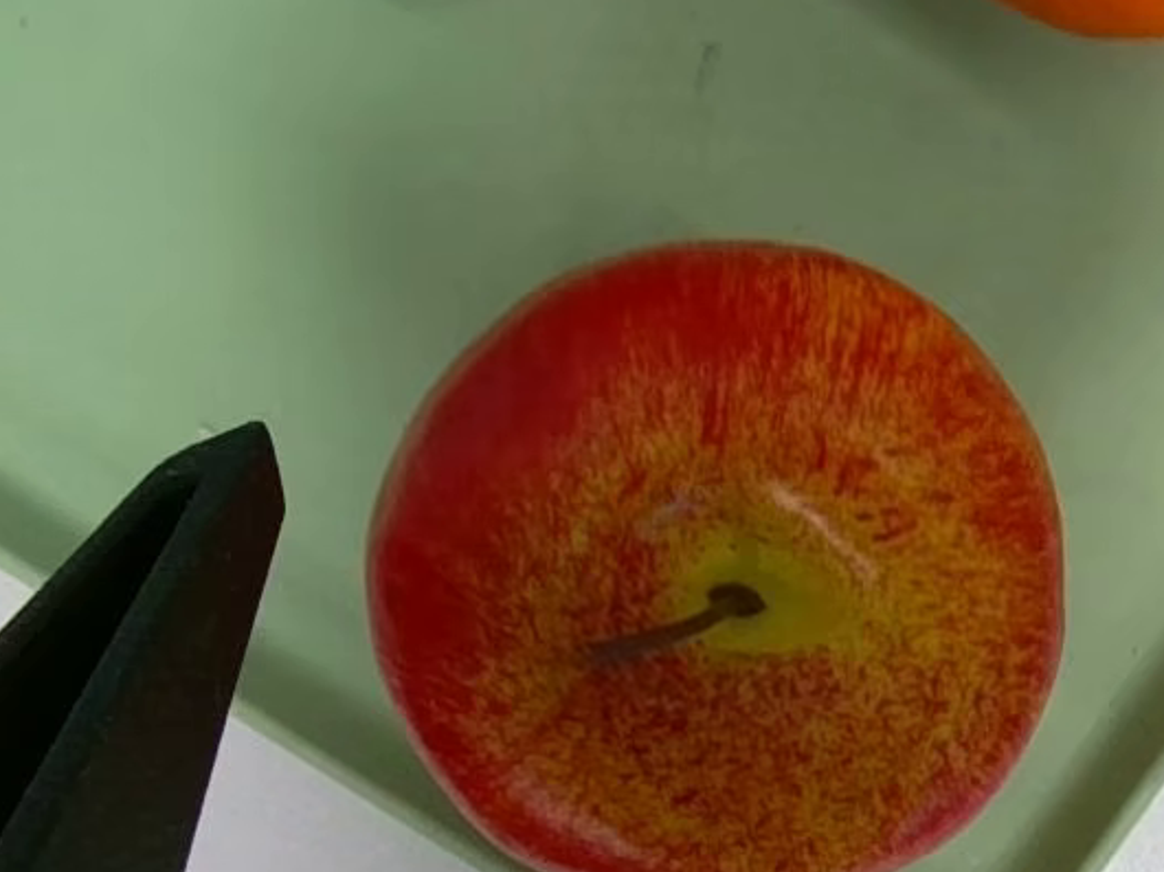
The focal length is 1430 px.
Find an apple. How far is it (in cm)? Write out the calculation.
Position in the image: (712, 545)
Edges: (367, 577), (1061, 577)
Span in the image = 1061 - 367 = 694 px
Real span ≈ 7.1 cm
Depth = focal length · real span / span in the image = 1430 · 7.1 / 694 = 14.6 cm
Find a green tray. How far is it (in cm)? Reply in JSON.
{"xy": [194, 165], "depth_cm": 20.5}
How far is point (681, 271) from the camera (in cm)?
14.1
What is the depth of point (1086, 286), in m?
0.202
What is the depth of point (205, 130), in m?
0.204
